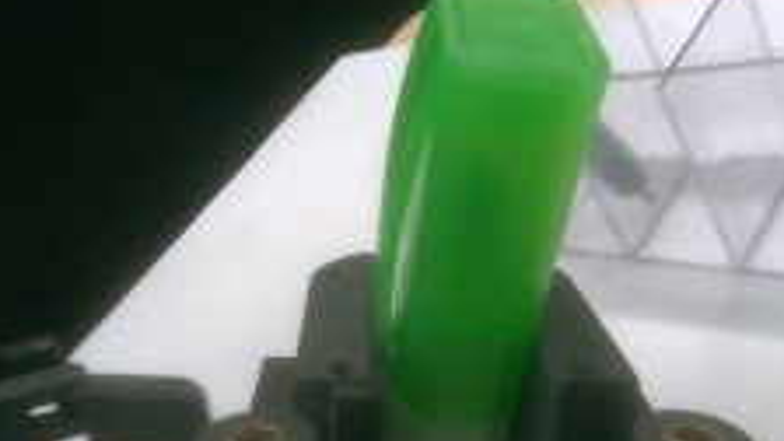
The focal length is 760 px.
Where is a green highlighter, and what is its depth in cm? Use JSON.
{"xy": [509, 64], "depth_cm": 6.9}
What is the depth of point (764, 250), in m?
0.243
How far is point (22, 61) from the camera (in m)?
1.117
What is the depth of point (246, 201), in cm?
53.5
